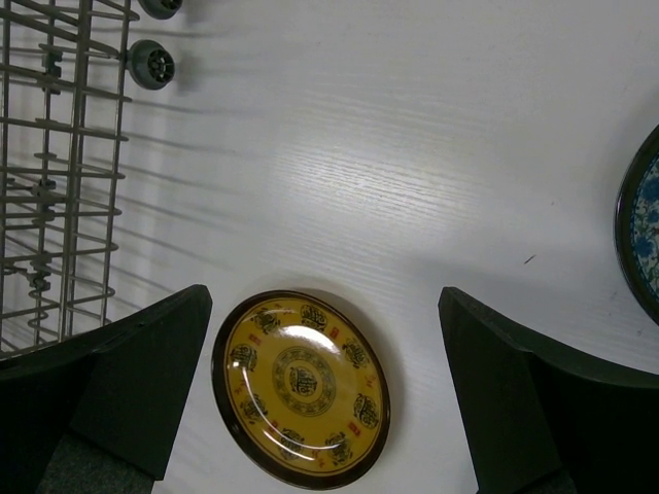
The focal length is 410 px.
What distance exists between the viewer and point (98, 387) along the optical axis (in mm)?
82

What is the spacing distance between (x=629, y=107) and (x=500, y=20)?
0.277ft

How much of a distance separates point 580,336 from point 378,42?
0.22 m

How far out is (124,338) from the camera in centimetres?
9.2

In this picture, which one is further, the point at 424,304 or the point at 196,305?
the point at 424,304

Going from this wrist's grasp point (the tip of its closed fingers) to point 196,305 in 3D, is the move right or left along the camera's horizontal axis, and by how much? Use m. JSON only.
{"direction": "left", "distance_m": 0.042}

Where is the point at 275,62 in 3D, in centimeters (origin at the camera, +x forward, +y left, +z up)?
(29.3, 4.6, 13.2)

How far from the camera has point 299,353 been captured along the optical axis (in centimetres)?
30.3

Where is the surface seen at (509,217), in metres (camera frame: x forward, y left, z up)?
(0.237, -0.100, 0.016)

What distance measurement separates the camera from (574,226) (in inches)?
8.76

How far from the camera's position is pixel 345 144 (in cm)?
27.6

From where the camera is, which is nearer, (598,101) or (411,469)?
(598,101)

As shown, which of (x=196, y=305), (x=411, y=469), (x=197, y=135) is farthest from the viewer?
(x=197, y=135)

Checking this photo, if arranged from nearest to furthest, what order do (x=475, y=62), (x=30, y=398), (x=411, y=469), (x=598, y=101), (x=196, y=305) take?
(x=30, y=398), (x=196, y=305), (x=598, y=101), (x=475, y=62), (x=411, y=469)

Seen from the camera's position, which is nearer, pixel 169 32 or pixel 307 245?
pixel 307 245

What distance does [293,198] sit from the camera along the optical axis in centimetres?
29.7

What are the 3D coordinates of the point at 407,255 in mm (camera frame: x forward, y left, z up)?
(265, -45, -8)

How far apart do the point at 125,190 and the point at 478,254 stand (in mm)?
315

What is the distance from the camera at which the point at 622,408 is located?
0.05 metres

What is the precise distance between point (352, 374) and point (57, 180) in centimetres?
35.2

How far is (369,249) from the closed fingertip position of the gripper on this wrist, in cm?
13.0

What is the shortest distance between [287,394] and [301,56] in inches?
9.86

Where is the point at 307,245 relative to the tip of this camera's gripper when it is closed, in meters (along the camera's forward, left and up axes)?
(0.146, 0.017, 0.018)

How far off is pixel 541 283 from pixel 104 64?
401 millimetres

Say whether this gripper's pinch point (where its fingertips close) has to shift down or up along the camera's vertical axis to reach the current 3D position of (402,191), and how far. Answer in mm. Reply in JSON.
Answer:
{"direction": "up", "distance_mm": 53}

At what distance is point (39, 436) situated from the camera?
66 mm

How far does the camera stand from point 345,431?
0.29 metres
